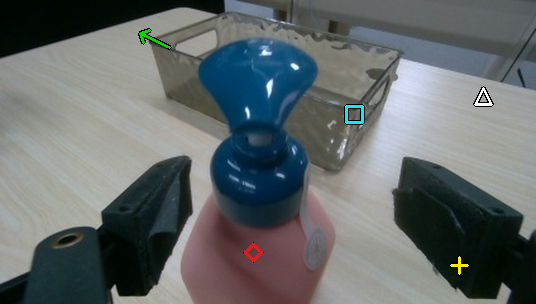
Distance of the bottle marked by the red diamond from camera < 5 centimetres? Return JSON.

{"value": false}

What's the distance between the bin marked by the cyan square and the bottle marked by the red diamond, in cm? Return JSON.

{"value_cm": 15.8}

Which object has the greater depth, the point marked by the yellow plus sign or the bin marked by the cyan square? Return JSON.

{"value": "bin marked by the cyan square"}

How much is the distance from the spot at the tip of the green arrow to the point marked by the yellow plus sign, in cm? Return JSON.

{"value_cm": 64.7}

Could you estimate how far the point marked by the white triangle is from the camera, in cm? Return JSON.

{"value_cm": 38.4}

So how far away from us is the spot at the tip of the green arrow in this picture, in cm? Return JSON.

{"value_cm": 56.7}

